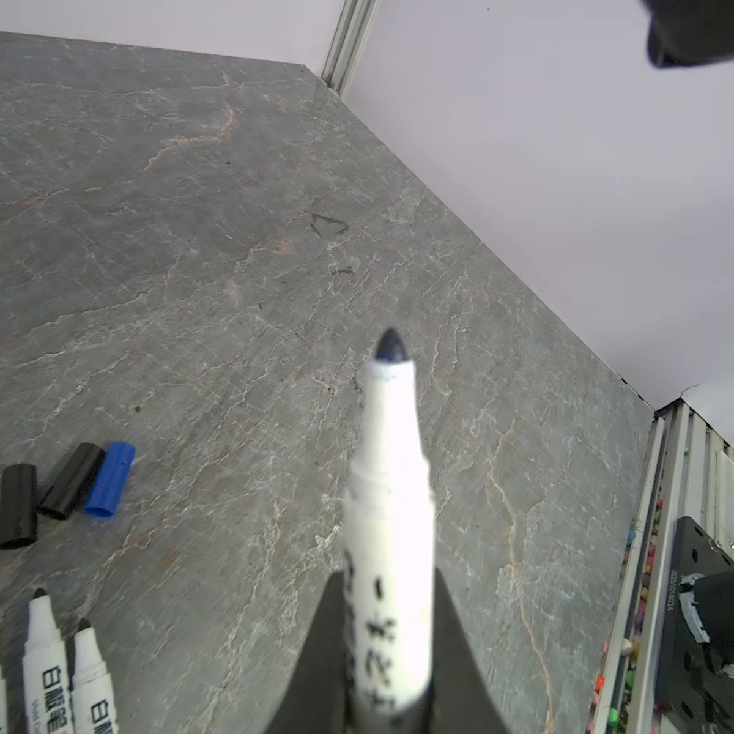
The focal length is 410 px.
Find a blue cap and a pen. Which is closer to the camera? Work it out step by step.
Blue cap: pixel (120, 452), depth: about 22.0 cm
Pen: pixel (402, 620), depth: about 5.8 cm
Comparison: 5.8 < 22.0
Closer to the camera: pen
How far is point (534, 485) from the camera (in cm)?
36.1
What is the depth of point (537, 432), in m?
0.405
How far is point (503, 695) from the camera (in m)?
0.250
